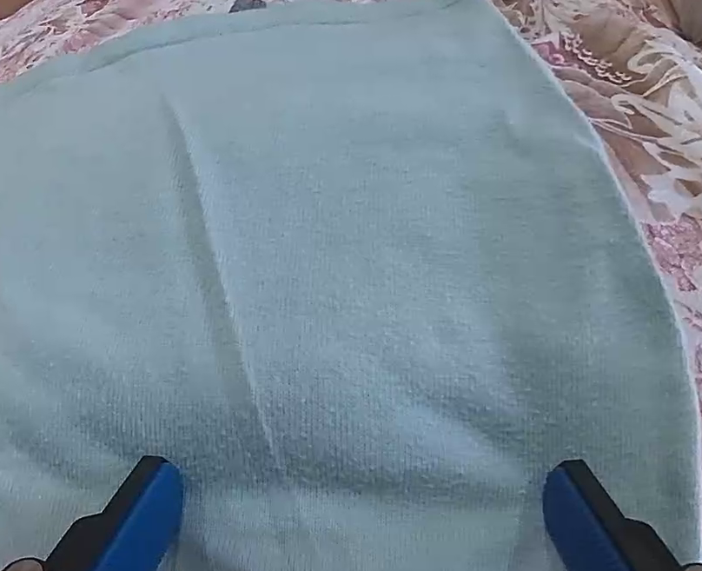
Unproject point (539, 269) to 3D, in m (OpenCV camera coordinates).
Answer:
(0.043, -0.004, 0.117)

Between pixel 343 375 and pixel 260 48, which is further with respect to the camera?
pixel 260 48

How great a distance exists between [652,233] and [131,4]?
313 millimetres

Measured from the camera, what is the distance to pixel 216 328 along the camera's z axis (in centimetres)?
11.1

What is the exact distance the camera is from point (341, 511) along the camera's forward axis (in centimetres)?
9.8

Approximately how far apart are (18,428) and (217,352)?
0.051 m

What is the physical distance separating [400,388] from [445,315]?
0.019 metres

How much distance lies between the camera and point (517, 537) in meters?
0.096

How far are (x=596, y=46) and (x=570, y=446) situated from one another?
205mm

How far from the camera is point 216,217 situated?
0.414 feet

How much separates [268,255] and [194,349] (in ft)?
0.090

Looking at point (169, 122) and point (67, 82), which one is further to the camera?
point (67, 82)

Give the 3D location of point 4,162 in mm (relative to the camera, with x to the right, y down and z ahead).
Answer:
(-118, -43, 152)

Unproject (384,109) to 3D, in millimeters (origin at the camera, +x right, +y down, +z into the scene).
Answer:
(9, -49, 145)

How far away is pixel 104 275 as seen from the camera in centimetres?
12.1

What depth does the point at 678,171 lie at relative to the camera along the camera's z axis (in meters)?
0.165

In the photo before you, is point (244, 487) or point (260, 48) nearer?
point (244, 487)

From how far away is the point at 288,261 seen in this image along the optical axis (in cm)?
12.0

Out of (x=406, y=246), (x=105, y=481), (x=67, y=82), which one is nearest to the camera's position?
(x=105, y=481)

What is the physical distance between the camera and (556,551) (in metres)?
0.094

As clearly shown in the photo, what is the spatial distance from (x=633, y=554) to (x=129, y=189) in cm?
14.1

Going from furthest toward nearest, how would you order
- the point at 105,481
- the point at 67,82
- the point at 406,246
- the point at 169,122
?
the point at 67,82 > the point at 169,122 > the point at 406,246 > the point at 105,481

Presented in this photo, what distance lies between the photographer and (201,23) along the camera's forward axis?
193mm
